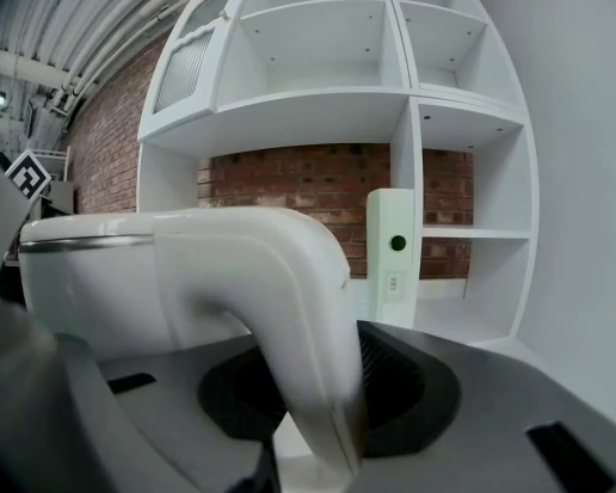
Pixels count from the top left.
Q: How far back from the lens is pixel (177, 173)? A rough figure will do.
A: It's 0.56m away.
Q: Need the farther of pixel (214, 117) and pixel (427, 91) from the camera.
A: Pixel (214, 117) is more distant.
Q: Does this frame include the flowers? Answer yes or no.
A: No.
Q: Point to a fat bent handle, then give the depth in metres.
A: (291, 296), 0.06m
